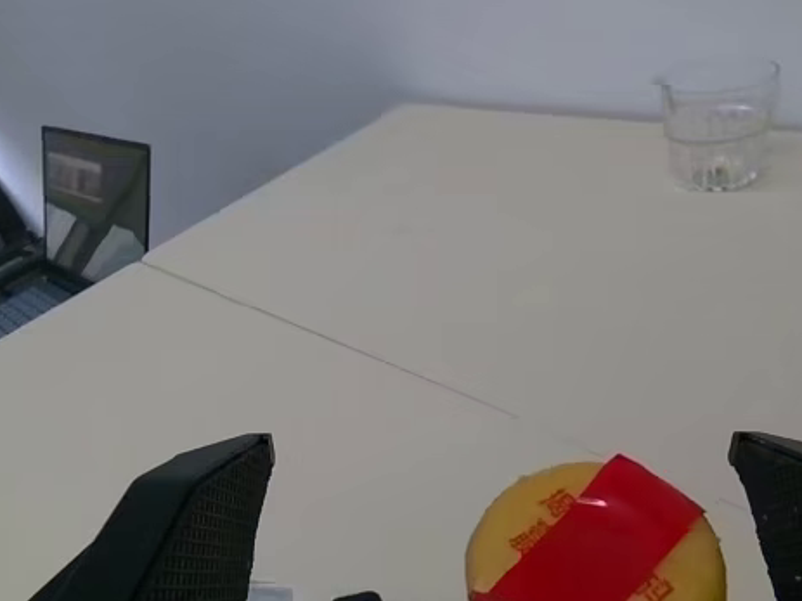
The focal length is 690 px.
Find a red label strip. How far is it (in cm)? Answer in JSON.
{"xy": [570, 584], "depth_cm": 8.1}
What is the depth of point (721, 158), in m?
0.50
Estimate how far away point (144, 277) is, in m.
0.63
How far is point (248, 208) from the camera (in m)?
0.71
